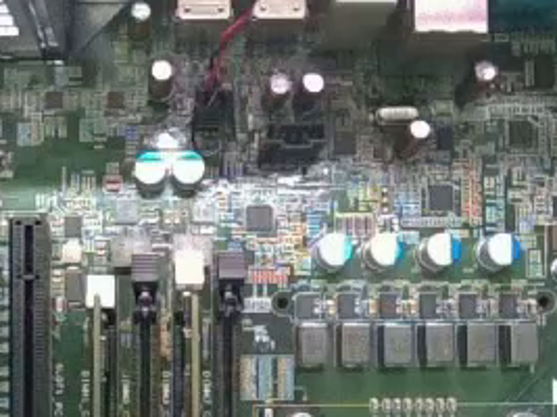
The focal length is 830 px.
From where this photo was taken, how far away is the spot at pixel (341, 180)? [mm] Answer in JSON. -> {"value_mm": 219}
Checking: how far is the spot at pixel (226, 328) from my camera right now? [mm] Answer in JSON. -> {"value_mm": 204}
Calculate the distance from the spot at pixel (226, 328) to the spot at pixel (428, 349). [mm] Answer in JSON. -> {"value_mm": 50}
